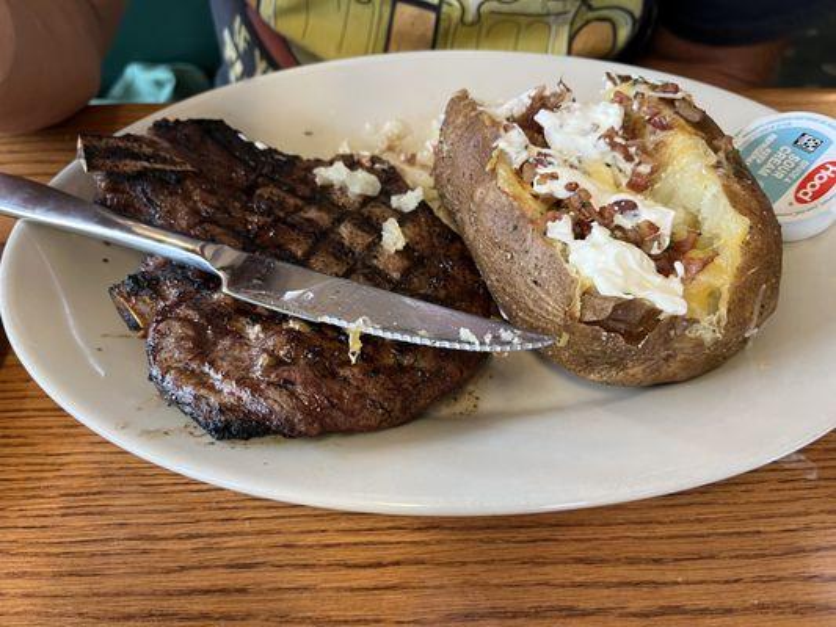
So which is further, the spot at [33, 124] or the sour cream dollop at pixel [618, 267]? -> the spot at [33, 124]
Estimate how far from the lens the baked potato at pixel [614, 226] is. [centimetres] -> 41.4 centimetres
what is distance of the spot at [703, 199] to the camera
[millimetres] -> 428 millimetres
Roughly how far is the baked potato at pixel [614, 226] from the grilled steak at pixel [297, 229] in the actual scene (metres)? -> 0.124 metres
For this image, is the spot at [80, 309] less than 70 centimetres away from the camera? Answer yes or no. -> yes
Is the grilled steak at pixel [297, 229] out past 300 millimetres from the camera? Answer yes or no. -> yes
